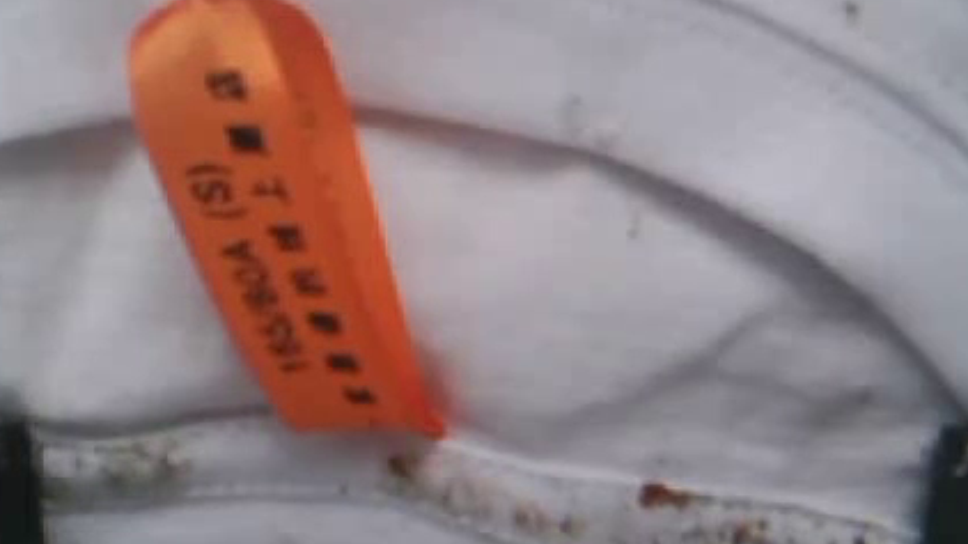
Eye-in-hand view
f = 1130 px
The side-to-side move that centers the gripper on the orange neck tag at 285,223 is eighteen millimetres to the left.
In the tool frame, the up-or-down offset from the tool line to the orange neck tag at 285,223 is thirty-six millimetres up.
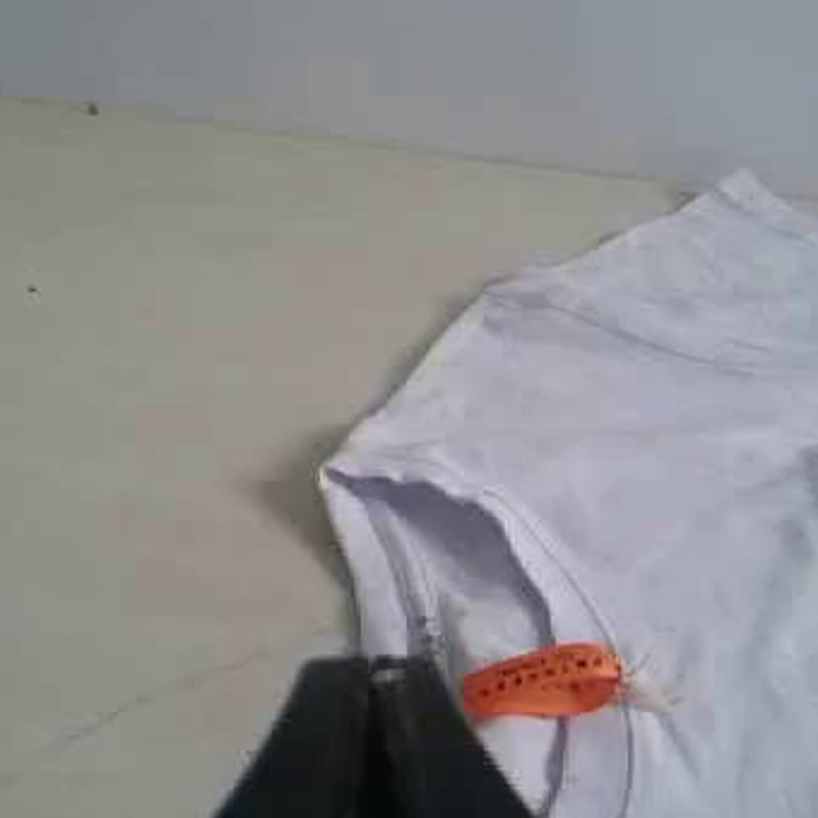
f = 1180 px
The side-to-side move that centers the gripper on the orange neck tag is forty-nine millimetres to the right.
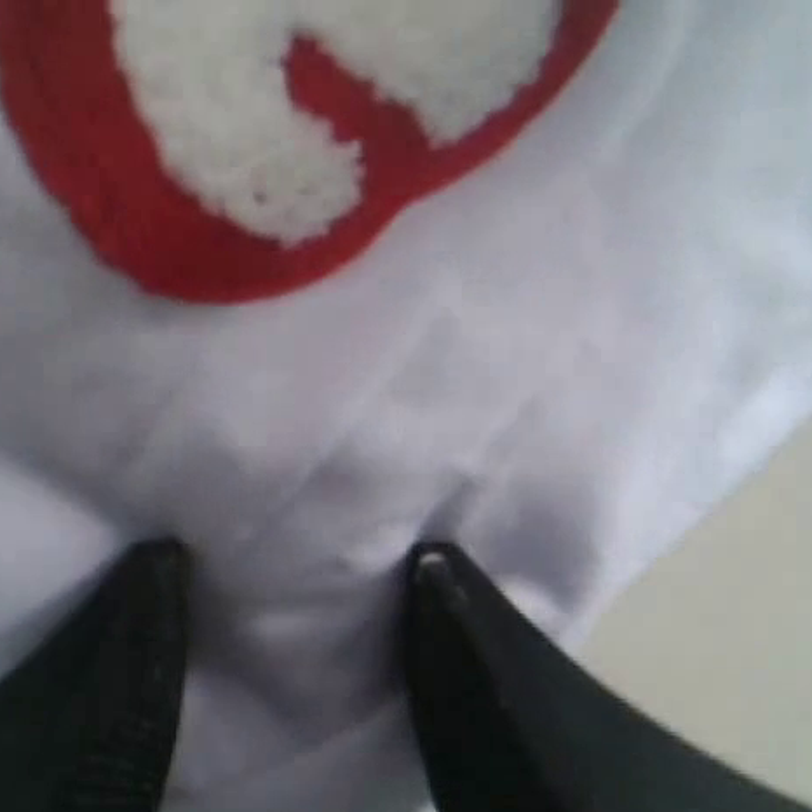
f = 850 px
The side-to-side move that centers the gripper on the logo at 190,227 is twelve millimetres to the left.
